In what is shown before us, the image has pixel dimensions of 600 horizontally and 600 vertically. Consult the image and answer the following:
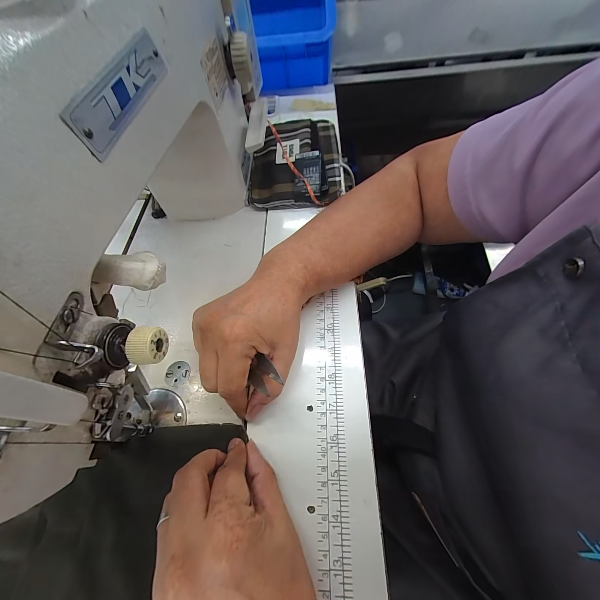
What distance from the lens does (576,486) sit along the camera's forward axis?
0.141 metres

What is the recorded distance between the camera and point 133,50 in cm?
15.1

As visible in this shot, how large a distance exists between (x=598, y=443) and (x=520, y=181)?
0.189 metres

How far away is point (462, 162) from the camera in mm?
243

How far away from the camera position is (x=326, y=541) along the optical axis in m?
0.185

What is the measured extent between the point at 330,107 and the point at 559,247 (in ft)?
1.506

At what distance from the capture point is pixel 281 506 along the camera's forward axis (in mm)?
176

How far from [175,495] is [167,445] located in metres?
0.076

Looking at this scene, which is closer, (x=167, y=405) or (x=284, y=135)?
(x=167, y=405)

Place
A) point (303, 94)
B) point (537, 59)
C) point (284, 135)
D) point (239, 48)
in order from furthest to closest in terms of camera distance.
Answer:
point (537, 59), point (303, 94), point (284, 135), point (239, 48)

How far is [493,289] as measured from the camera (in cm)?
22.6

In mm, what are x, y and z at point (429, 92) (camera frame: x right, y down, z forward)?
(337, -542, 676)

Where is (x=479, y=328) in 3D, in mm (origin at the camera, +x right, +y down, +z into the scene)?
(157, 25, 227)

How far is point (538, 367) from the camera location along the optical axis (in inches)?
6.50

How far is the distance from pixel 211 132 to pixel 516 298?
1.029 feet

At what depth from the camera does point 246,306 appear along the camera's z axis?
0.204m

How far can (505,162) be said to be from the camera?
215 mm

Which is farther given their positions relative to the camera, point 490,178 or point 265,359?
point 490,178

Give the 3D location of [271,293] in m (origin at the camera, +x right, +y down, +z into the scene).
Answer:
(-0.024, -0.005, 0.219)

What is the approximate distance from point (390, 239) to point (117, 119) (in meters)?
0.240

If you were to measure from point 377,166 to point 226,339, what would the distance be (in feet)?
4.050

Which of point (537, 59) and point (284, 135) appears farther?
point (537, 59)

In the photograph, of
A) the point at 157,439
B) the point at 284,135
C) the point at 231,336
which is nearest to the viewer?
the point at 231,336
